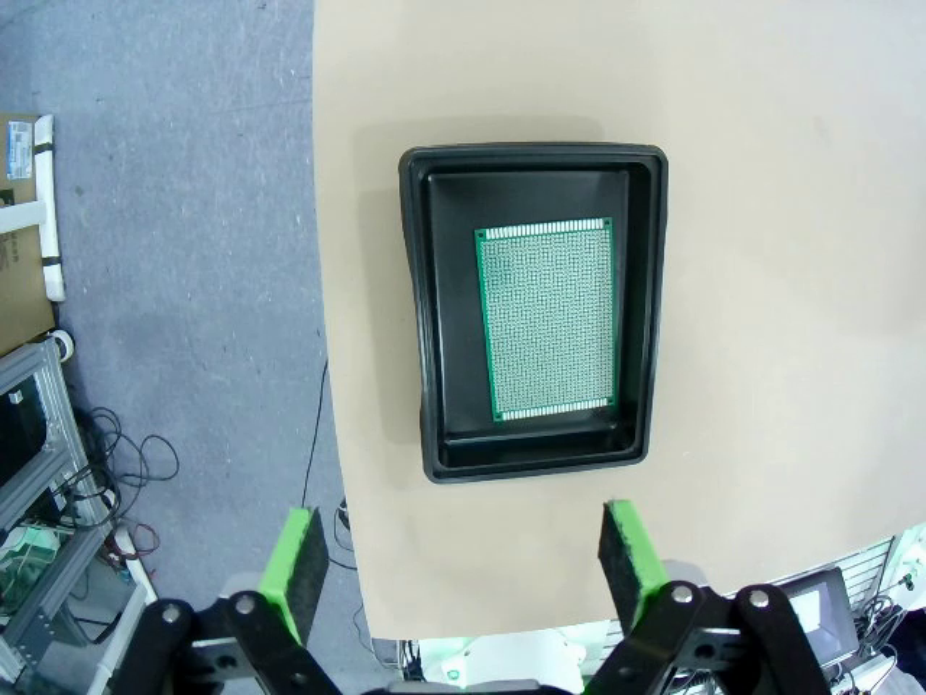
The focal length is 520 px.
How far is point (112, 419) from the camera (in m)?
1.224
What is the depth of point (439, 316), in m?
0.295
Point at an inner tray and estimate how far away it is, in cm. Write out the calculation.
Pixel: (460, 188)
Opposite edges: (419, 316), (658, 298)
Size in the image = √((658 − 419)² + (316 − 298)²) = 240 px
True size ≈ 13.1 cm
Depth = focal length × true size ÷ size in the image = 520 × 13.1 ÷ 240 = 28.4 cm
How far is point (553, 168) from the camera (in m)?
0.266
